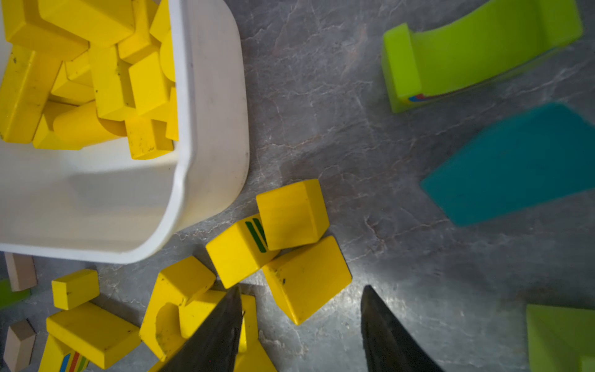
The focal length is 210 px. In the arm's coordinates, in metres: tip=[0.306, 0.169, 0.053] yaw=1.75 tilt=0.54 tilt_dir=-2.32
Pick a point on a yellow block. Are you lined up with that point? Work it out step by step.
Yellow block: at (306, 278)
Spot straight below the gripper: (314, 276)
Gap right in the picture ~ -0.004 m
Gap up in the picture ~ -0.001 m
Picture right, in the arm's axes = (cos(yaw), sin(yaw)) = (cos(1.75), sin(1.75)) = (-0.178, 0.984)
Picture up, in the arm's axes = (-sin(yaw), cos(yaw)) = (-0.984, -0.178)
Move = gap right * picture right + gap up * picture up = -0.004 * (-0.178, 0.984) + (-0.001) * (-0.984, -0.178) = (0.002, -0.004) m
Target = tip + move = (0.306, 0.169) + (0.002, -0.004) = (0.308, 0.165) m
Distance to move = sqrt(0.002**2 + (-0.004)**2) = 0.004 m
Lined up (within 0.02 m)? 0.004 < 0.02, so yes
